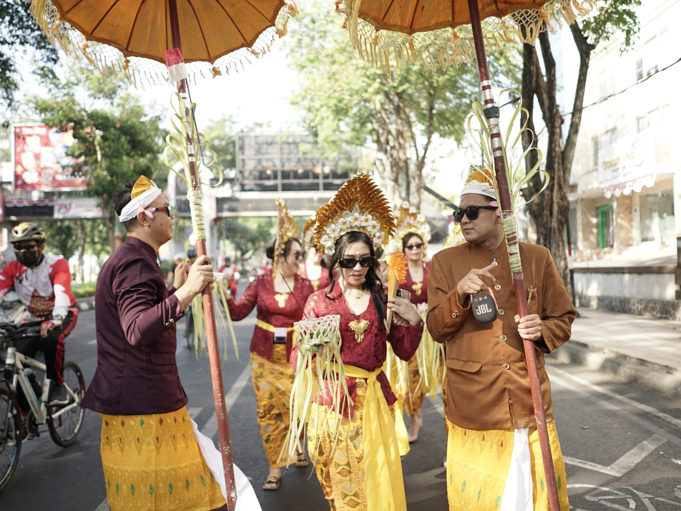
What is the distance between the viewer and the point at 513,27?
3649mm

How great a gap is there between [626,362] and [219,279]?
697cm

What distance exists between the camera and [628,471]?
490cm

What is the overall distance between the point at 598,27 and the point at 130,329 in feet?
37.9

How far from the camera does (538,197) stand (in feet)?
44.1

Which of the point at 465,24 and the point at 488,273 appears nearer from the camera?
the point at 488,273

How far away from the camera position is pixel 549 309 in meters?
3.15

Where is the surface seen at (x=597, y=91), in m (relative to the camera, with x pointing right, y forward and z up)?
(11.97, 29.88, 7.65)

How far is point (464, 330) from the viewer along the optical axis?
323 centimetres

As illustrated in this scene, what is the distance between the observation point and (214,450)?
10.4ft

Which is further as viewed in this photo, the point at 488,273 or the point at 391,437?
the point at 391,437

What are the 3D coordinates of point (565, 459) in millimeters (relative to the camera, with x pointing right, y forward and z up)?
(1860, 5299, -1683)

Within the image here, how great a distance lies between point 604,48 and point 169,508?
15247mm

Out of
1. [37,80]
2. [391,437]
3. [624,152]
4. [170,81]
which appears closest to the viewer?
[170,81]

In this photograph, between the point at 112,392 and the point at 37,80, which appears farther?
the point at 37,80

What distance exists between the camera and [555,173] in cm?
1324

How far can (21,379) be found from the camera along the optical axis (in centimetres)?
518

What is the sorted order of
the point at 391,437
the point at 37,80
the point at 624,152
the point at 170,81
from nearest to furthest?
1. the point at 170,81
2. the point at 391,437
3. the point at 37,80
4. the point at 624,152

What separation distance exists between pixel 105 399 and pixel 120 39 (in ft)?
6.37

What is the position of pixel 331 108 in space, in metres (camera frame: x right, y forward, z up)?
(-0.32, 21.97, 5.02)

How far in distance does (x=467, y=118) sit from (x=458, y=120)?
20.9m

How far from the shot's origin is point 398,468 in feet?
11.5

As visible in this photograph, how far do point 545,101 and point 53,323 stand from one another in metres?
10.6
